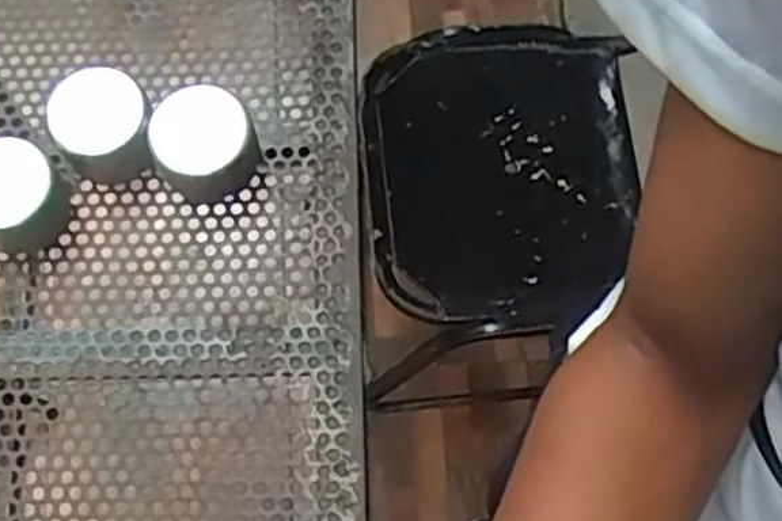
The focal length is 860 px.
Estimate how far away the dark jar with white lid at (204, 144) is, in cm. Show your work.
Endpoints: (203, 83), (203, 204)
Real size ≈ 9.5 cm
Size in pixels = 204 - 83 = 121 px
Distance = focal length * real size / size in pixels = 860 * 9.5 / 121 = 67.5 cm
